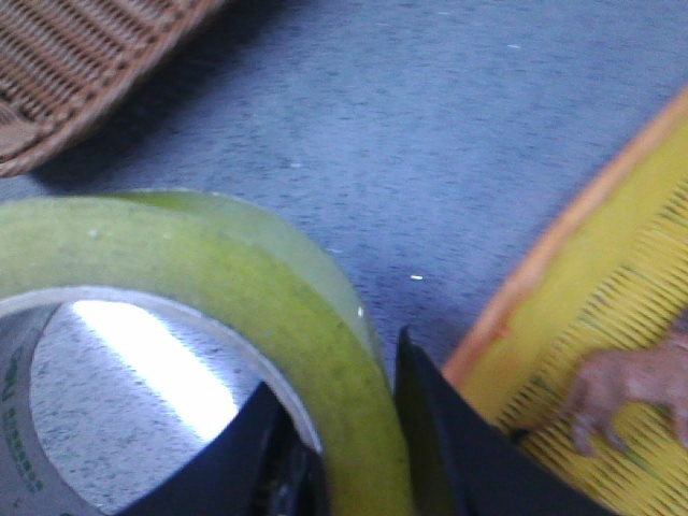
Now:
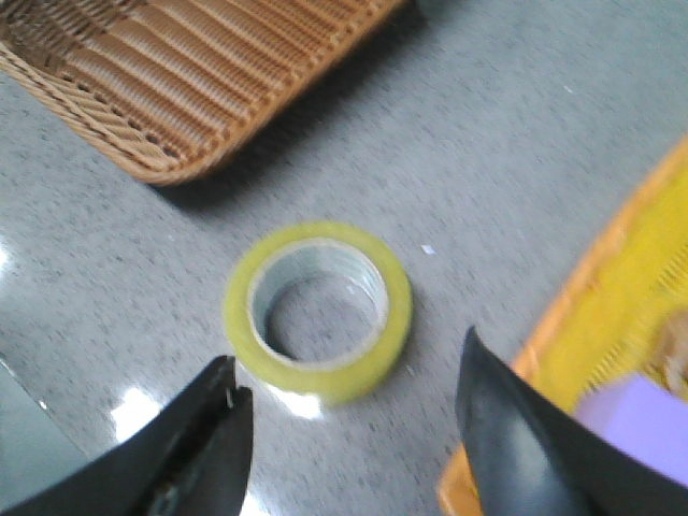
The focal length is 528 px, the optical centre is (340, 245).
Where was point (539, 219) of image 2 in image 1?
[463, 219]
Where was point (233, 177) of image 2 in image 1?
[112, 148]
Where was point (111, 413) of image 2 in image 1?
out of view
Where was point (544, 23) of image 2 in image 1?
out of view
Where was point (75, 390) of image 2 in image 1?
out of view
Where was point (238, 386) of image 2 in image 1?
on the gripper
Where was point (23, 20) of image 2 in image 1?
out of view
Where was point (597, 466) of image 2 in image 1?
on the gripper
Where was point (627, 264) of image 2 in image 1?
[542, 298]
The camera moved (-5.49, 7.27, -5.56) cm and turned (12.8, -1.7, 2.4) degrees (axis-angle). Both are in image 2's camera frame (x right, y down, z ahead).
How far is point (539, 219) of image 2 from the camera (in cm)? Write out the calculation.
Match in image 1: (463, 219)
Lens distortion: small
Without the rotation = (463, 219) rotated by (-12.8, 1.7, -2.4) degrees = (483, 333)
Parallax in y = 333 - 219 = 114 px
Pixels from centre = 333 - 245 = 88 px
Depth = (focal length * move down - pixels from centre * move ahead) / parallax = (528 * 7.27 - 88 * (-5.56)) / 114 = (3838.56 - (-489.28)) / 114 = 4327.84 / 114 = 38.0 cm
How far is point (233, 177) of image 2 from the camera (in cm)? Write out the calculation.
Match in image 1: (112, 148)
Lens distortion: small
Without the rotation = (112, 148) rotated by (-12.8, 1.7, -2.4) degrees = (132, 276)
Parallax in x = 132 - 233 = -101 px
Pixels from centre = 132 - 340 = -208 px
Depth = (focal length * move right - pixels from centre * move ahead) / parallax = (528 * (-5.49) - (-208) * (-5.56)) / (-101) = (-2898.72 - 1156.48) / (-101) = -4055.2 / (-101) = 40.2 cm
